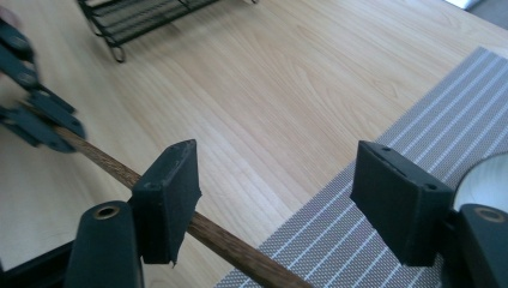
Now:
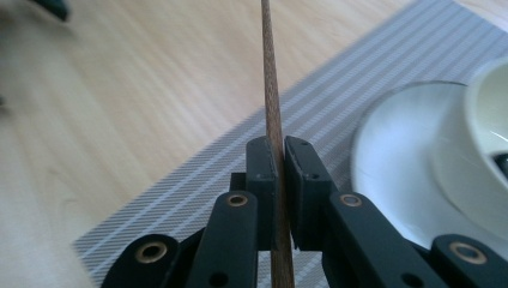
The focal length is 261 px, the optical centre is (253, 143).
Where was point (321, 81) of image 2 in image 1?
[391, 145]
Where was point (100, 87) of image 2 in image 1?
hidden
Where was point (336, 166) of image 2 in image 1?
hidden
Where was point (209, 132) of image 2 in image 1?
[288, 204]
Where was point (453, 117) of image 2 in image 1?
out of view
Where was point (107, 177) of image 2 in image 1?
[192, 254]
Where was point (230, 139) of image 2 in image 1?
[311, 211]
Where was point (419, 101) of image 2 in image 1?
[505, 170]
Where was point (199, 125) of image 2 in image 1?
[278, 196]
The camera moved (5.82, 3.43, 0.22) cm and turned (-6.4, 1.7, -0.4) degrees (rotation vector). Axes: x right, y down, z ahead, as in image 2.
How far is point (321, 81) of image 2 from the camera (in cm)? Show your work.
In image 1: (391, 145)
Lens distortion: small
Without the rotation = (391, 145) rotated by (6.4, -1.7, 0.4) degrees = (382, 117)
Parallax in x = 382 − 321 = 61 px
Pixels from centre = 382 − 253 = 129 px
Depth = (focal length × move right − pixels from centre × move ahead) ÷ parallax = (261 × 5.82 − 129 × 0.22) ÷ 61 = (1519.02 − 28.38) ÷ 61 = 1490.64 ÷ 61 = 24.4 cm
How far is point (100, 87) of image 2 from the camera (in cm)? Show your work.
In image 1: hidden, so can't triangulate
Depth ≈ 22.8 cm
